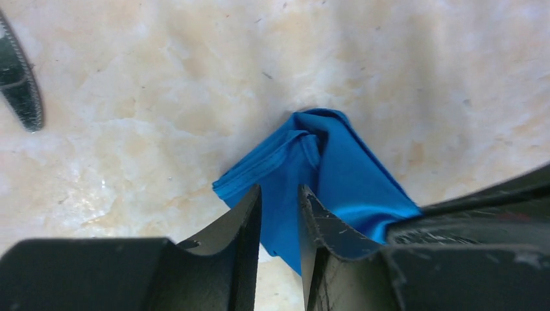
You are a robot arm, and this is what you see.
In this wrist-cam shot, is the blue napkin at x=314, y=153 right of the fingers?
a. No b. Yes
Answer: b
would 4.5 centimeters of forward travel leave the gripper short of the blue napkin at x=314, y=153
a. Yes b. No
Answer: b
